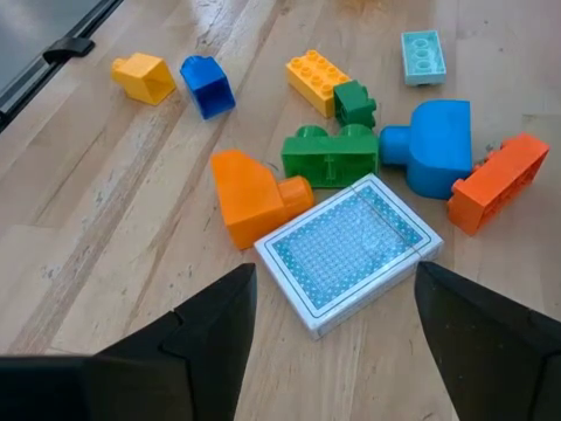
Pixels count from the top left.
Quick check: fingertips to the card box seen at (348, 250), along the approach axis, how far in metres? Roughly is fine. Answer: 0.10
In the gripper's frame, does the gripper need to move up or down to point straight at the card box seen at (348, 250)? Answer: down
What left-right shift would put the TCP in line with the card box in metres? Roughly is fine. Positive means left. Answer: -0.02
